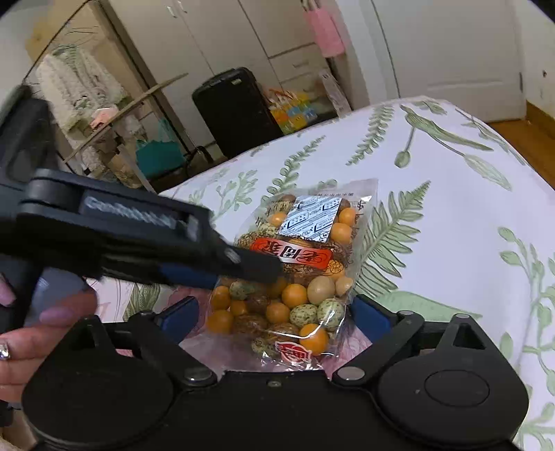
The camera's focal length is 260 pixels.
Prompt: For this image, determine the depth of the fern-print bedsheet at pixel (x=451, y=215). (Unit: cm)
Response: 15.4 cm.

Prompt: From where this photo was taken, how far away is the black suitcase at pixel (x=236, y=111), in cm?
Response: 133.4 cm.

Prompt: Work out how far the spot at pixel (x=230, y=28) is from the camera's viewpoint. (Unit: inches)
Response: 45.0 in.

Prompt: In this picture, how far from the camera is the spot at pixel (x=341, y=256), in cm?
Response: 15.0 cm.

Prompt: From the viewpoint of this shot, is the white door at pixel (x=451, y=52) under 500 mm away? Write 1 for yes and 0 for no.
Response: 0

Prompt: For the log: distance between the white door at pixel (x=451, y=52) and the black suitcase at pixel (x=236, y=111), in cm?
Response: 118.2 cm.

